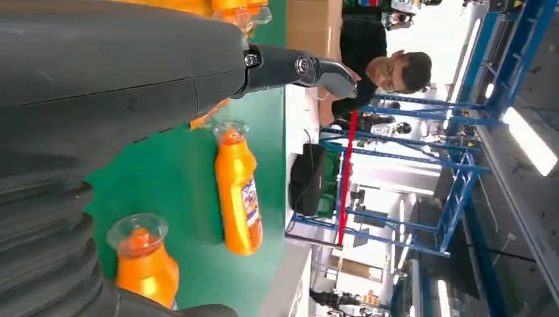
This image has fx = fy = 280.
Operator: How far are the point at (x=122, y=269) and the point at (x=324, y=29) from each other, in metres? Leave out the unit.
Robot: 0.69
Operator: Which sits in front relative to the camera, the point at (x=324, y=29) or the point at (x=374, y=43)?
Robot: point at (x=324, y=29)
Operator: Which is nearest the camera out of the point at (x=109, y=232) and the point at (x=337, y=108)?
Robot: point at (x=109, y=232)
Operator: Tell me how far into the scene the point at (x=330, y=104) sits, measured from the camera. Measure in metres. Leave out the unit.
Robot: 1.36
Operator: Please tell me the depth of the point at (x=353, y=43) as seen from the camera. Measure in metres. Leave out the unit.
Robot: 1.41
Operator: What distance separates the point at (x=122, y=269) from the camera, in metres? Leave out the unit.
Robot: 0.32
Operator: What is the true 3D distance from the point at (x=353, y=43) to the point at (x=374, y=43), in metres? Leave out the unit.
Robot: 0.10
